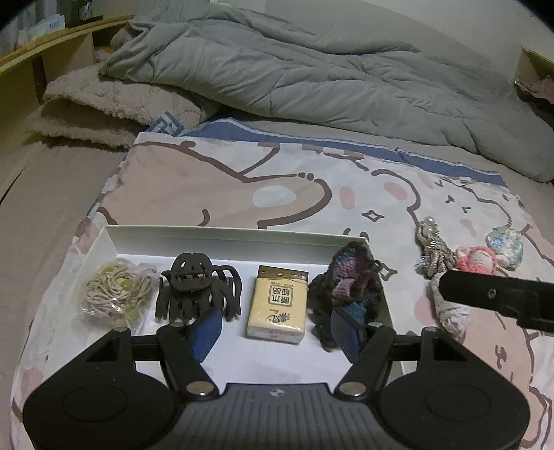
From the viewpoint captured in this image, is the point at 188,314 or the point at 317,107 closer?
the point at 188,314

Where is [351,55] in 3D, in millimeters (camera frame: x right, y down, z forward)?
(266, -697, 690)

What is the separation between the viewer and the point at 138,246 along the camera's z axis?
0.937 ft

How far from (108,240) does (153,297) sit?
0.315 ft

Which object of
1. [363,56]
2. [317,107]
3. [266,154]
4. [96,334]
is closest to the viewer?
[96,334]

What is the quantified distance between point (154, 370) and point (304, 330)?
0.148 metres

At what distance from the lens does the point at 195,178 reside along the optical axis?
387mm

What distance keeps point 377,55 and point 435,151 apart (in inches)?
18.34

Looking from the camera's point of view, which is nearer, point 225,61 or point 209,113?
point 225,61

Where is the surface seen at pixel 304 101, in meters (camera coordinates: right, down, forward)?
(0.067, -0.360, 0.538)

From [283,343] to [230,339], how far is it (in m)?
0.052

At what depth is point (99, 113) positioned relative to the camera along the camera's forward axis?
1.356 ft

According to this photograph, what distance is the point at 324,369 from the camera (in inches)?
9.17

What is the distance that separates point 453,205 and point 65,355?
0.641 meters

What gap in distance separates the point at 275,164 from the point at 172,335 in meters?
0.378

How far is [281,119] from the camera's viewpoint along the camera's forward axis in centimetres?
58.5

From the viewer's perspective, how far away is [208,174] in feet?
1.300

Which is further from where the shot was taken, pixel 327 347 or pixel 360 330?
pixel 327 347

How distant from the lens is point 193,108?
1.666ft

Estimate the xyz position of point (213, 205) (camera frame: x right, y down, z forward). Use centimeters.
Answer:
(-9.2, -6.9, 36.3)

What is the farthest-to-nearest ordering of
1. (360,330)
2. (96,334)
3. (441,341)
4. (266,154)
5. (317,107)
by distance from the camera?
(317,107)
(266,154)
(96,334)
(360,330)
(441,341)

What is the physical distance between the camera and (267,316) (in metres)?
0.235

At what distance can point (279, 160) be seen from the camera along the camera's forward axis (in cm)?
42.5
